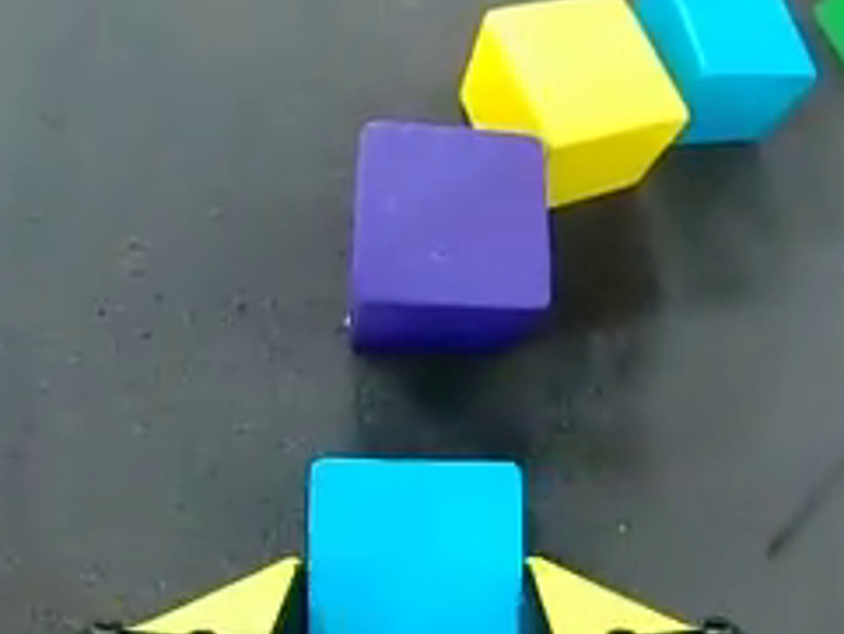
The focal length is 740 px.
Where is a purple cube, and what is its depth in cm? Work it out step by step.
Location: (446, 229)
Edges: (351, 236), (551, 236)
Apparent span = 551 - 351 = 200 px
True span ≈ 3.0 cm
Depth = focal length * true span / apparent span = 740 * 3.0 / 200 = 11.1 cm
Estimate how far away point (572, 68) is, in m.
0.125
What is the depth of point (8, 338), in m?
0.125
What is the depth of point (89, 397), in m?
0.124
